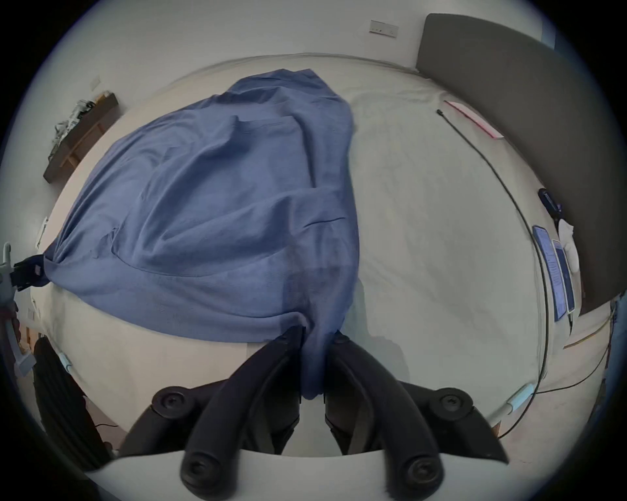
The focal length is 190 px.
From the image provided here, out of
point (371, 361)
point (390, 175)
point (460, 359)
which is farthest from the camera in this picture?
point (390, 175)

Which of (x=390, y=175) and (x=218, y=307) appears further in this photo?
(x=390, y=175)

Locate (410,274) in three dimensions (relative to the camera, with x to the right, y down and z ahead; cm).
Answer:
(7.7, 1.9, 13.4)

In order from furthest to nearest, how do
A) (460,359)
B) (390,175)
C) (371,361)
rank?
(390,175) → (460,359) → (371,361)

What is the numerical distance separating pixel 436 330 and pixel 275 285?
0.431ft

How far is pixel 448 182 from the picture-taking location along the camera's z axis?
17.5cm

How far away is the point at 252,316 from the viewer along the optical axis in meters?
0.124

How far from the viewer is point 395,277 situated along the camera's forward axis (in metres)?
0.135

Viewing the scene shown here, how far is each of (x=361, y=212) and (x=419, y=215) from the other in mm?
57

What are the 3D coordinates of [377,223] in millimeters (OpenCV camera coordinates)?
(54, -23, 150)

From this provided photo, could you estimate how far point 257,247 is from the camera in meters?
0.143

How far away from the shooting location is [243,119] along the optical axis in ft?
0.726

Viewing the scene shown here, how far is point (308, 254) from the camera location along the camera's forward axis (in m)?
0.135

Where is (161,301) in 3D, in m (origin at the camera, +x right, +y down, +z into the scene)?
(-0.134, 0.044, 0.123)

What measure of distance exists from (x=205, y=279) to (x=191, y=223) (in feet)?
0.204

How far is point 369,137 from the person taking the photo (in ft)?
0.671

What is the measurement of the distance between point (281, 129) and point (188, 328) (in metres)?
0.241

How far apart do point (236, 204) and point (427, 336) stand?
19.9cm

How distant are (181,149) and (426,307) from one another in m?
0.349

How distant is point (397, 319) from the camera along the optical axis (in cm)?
12.3

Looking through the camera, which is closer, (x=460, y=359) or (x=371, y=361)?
(x=371, y=361)

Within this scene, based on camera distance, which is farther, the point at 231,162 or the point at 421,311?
the point at 231,162

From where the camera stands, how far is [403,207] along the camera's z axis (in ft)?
0.510
